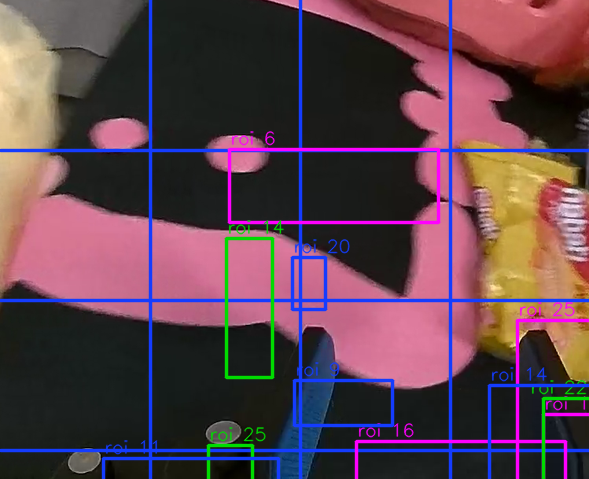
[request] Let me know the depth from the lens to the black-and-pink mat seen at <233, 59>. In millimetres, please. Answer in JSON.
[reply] {"estimate_mm": 200}
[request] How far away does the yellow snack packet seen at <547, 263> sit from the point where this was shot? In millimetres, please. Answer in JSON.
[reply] {"estimate_mm": 171}
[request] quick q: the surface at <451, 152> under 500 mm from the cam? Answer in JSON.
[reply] {"estimate": true}
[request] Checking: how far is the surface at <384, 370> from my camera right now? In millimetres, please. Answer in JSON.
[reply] {"estimate_mm": 151}
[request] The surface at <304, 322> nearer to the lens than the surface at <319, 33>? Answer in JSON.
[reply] {"estimate": true}
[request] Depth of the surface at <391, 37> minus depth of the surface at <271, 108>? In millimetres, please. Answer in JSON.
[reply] {"estimate_mm": 44}
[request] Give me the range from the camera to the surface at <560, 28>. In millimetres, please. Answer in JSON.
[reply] {"estimate_mm": 204}
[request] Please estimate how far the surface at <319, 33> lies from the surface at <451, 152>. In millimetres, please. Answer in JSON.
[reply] {"estimate_mm": 88}
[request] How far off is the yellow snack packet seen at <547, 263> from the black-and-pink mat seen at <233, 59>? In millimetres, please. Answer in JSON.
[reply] {"estimate_mm": 157}
